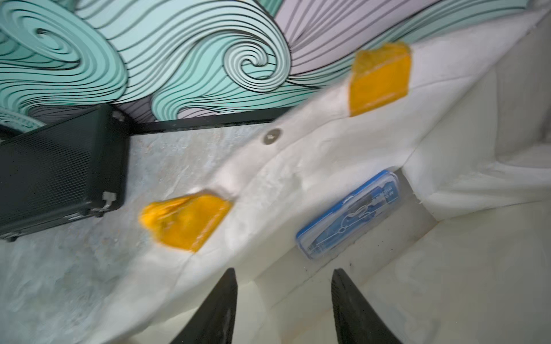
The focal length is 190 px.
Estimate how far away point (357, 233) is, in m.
0.268
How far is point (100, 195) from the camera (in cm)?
35.6
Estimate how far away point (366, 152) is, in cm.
19.1
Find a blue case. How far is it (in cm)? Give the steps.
Pixel: (370, 202)
Edge pixels: (304, 252), (398, 183)
Apparent span = √((398 - 304)² + (252 - 183)²) = 117 px
Actual span ≈ 15.1 cm
Depth = focal length × actual span / apparent span = 190 × 15.1 / 117 = 24.5 cm
